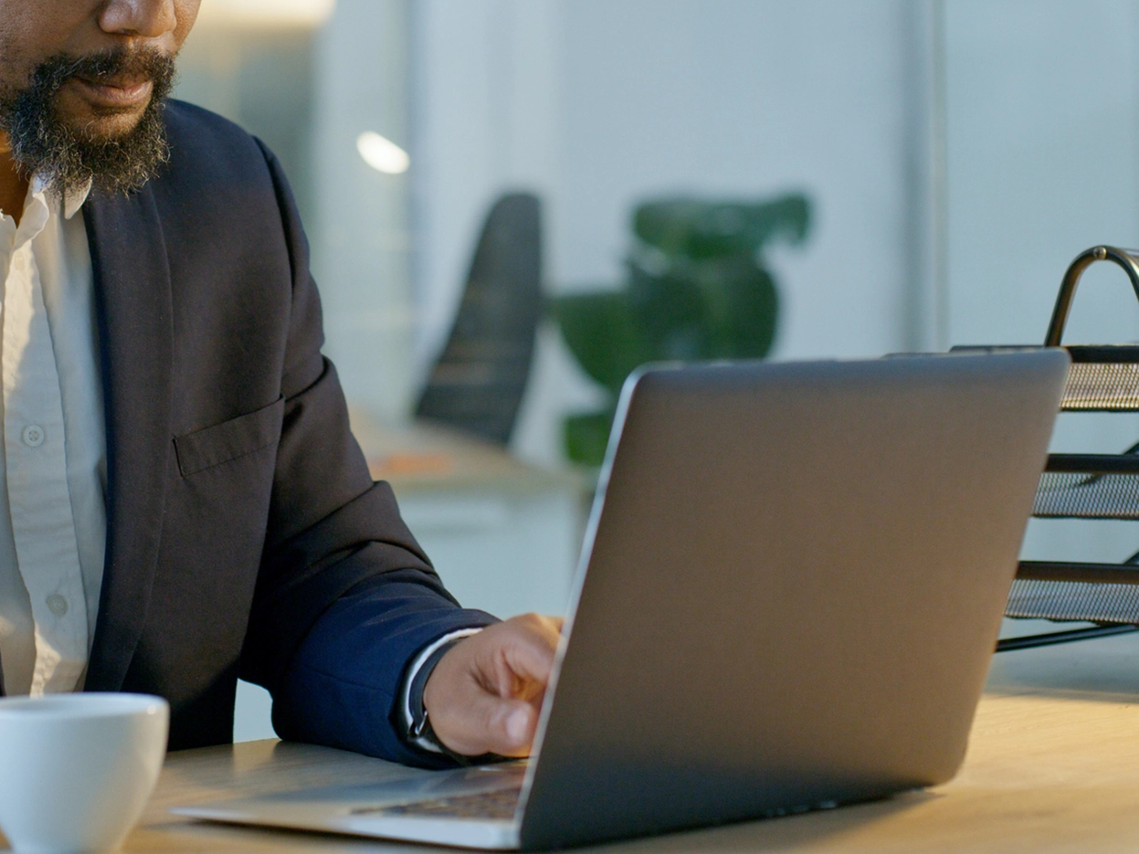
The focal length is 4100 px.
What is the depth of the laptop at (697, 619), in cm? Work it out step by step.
Endpoints: (180, 809), (956, 770)
Physical size ≈ 32.6 cm
Size in the image = √((956 − 180)² + (809 − 770)²) = 777 px
Distance from the camera = focal length × physical size / size in the image = 4100 × 32.6 / 777 = 172.0 cm
